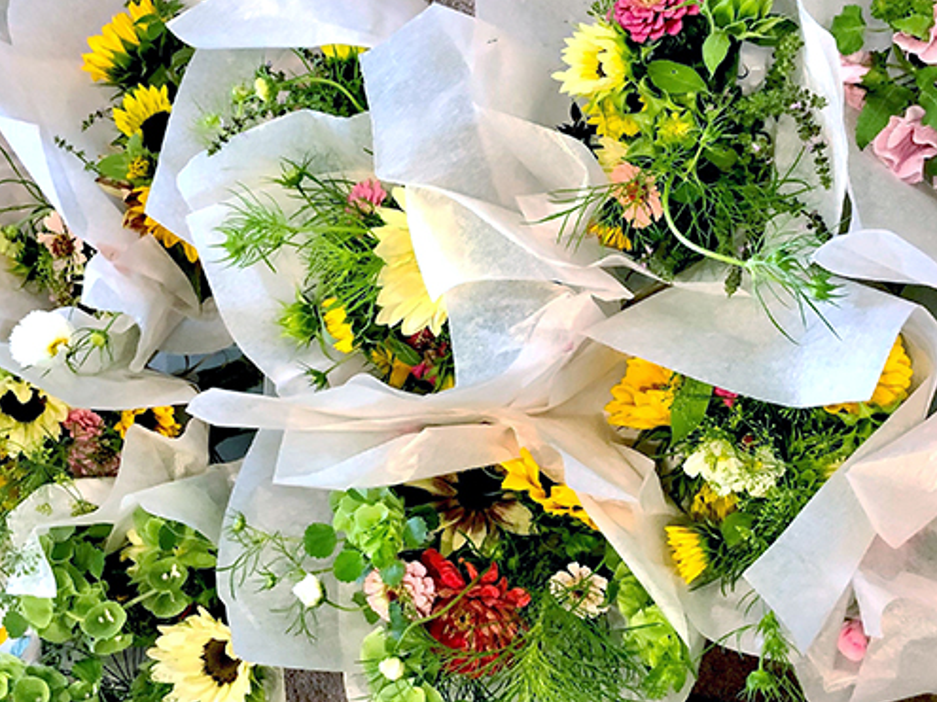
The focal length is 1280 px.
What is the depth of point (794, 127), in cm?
86.3
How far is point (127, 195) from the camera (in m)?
1.088
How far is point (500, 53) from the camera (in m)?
0.910
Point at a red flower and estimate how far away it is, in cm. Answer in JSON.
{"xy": [474, 614], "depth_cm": 97.6}
